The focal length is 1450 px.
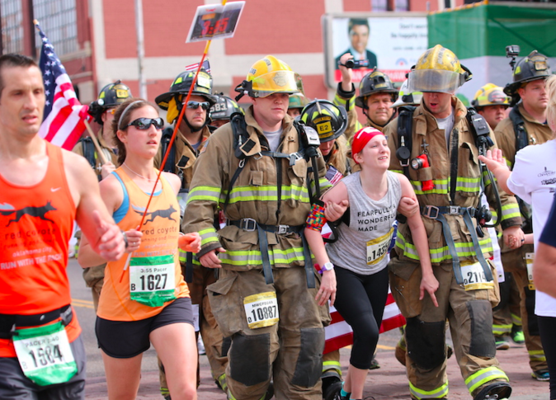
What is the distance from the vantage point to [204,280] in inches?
496

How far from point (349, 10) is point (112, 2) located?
10.2 metres

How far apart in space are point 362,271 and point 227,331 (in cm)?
125

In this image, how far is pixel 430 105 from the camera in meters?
11.3

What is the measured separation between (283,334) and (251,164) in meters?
1.21

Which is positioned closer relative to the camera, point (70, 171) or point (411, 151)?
point (70, 171)

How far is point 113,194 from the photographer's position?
8547 mm

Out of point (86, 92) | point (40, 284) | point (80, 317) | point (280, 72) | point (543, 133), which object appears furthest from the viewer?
point (86, 92)

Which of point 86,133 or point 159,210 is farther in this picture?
point 86,133

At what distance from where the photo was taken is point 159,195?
349 inches

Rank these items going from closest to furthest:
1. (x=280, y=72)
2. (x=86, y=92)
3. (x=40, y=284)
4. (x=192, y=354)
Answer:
(x=40, y=284) → (x=192, y=354) → (x=280, y=72) → (x=86, y=92)

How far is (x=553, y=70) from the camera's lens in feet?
76.2

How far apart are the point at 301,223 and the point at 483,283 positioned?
5.11 feet

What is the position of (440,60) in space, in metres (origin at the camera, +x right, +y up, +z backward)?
(1.26, 1.09, -11.34)

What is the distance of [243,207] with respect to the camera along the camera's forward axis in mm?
10133

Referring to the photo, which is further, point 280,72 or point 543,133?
point 543,133

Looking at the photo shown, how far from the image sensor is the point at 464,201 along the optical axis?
36.8 feet

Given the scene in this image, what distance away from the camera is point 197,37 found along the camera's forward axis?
868cm

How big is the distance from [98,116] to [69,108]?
3.30 metres

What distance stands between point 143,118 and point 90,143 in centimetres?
470

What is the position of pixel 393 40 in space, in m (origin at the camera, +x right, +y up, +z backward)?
(4.45, 6.19, -56.16)

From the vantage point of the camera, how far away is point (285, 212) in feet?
33.4

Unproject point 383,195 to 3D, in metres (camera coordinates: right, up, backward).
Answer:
(0.77, 0.04, -10.65)
